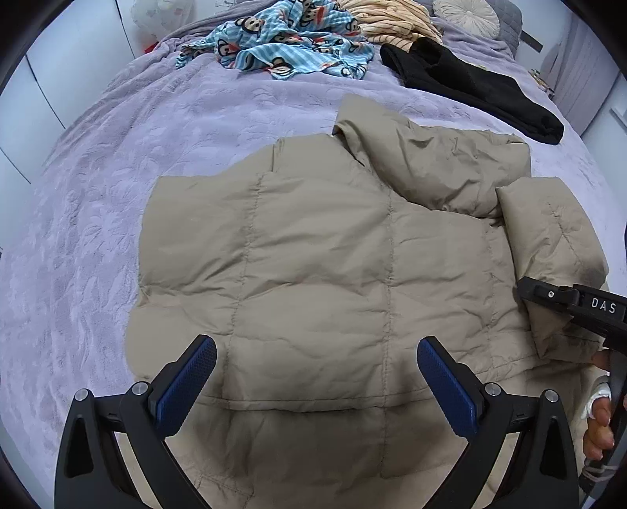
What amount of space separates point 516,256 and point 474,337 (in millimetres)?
91

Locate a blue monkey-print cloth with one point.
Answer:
(281, 42)

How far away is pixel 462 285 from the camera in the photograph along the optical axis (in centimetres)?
15.8

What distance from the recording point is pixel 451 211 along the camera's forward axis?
19.5 centimetres

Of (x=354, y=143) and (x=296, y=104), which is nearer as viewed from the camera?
(x=354, y=143)

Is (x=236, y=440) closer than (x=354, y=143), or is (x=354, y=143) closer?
(x=236, y=440)

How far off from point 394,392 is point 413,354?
0.03 m

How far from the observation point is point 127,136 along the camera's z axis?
0.923 ft

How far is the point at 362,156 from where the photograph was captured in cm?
20.0

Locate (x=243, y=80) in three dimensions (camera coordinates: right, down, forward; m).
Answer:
(-0.123, -0.321, 0.308)

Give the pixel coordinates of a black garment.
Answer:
[470, 82]

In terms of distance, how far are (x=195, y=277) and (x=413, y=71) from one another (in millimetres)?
472

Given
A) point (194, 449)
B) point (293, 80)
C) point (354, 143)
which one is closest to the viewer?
point (194, 449)

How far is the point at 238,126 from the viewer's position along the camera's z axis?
25.7cm

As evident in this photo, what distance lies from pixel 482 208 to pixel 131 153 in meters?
0.46

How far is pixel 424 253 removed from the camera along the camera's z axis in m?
0.16

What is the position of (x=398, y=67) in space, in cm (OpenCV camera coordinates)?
(15.7, -38.2, 32.2)

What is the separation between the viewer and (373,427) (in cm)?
13.2

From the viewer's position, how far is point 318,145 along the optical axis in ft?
0.64
